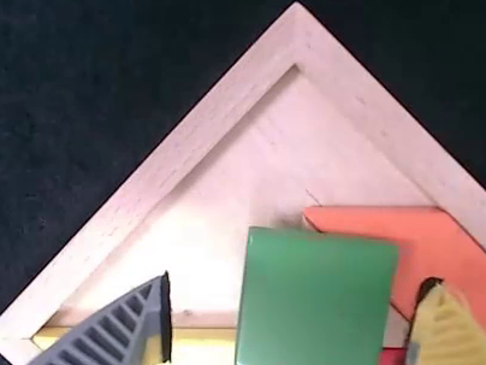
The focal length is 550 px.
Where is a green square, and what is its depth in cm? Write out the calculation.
Location: (318, 289)
Opposite edges: (242, 295), (388, 313)
Apparent size = √((388 - 242)² + (313 - 295)²) = 147 px
Actual size ≈ 3.4 cm
Depth = focal length · actual size / apparent size = 550 · 3.4 / 147 = 12.7 cm
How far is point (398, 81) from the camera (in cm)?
12.9
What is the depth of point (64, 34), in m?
0.13
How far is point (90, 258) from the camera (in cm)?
14.5
